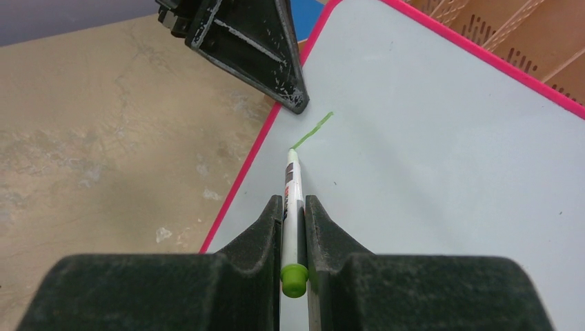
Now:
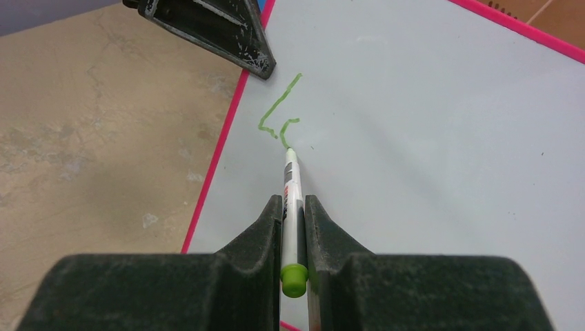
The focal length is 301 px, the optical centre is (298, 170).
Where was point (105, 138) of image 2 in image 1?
[127, 148]
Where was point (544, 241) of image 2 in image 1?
[561, 303]
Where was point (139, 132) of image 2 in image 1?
[160, 144]
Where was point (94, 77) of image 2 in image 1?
[121, 86]
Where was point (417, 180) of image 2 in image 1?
[439, 229]
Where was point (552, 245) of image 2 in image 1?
[569, 308]
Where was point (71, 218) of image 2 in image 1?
[86, 226]
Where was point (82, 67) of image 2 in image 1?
[111, 76]
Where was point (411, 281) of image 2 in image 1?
on the gripper
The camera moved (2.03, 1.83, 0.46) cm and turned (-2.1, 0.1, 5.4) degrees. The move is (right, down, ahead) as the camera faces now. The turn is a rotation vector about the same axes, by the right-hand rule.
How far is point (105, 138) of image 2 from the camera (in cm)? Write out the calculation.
In image 1: (127, 148)
Lens distortion: small
With the camera's turn undone = (127, 148) rotated by (2.1, -0.1, -5.4) degrees = (124, 153)
Disparity in x = 124 − 105 = 19 px
Pixels from centre = 124 − 298 = -174 px
Depth = (focal length × move right − pixels from centre × move ahead) / disparity = (301 × 2.03 − (-174) × 0.46) / 19 = (611.03 − (-80.04)) / 19 = 691.07 / 19 = 36.4 cm
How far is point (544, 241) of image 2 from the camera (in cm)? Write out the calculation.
In image 1: (561, 303)
Lens distortion: small
With the camera's turn undone = (561, 303) rotated by (2.1, -0.1, -5.4) degrees = (567, 265)
Disparity in y = 265 − 241 = 24 px
Pixels from centre = 265 − 170 = 95 px
Depth = (focal length × move down − pixels from centre × move ahead) / disparity = (301 × 1.83 − 95 × 0.46) / 24 = (550.83 − 43.7) / 24 = 507.13 / 24 = 21.1 cm
